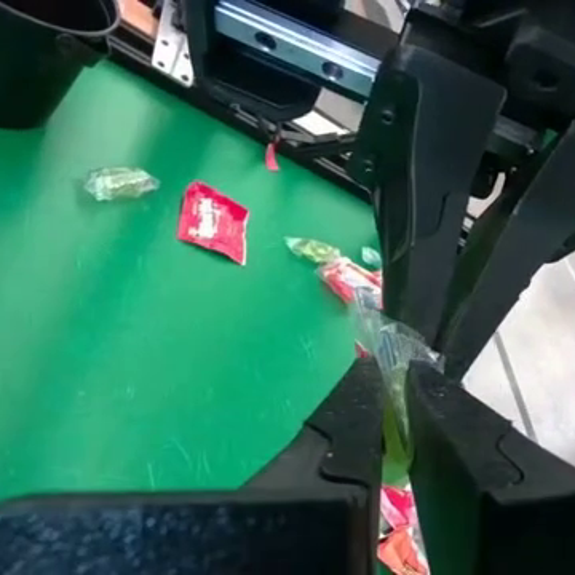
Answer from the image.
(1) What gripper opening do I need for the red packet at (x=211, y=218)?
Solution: 6.9 cm.
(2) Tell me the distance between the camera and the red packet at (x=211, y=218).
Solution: 52.5 cm.
